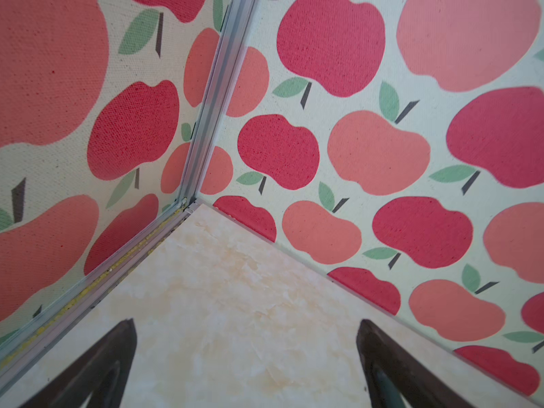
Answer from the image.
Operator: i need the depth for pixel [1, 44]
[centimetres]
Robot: around 12.9 centimetres
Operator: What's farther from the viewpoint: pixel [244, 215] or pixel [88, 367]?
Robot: pixel [244, 215]
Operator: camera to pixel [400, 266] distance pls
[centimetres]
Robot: around 56.4 centimetres
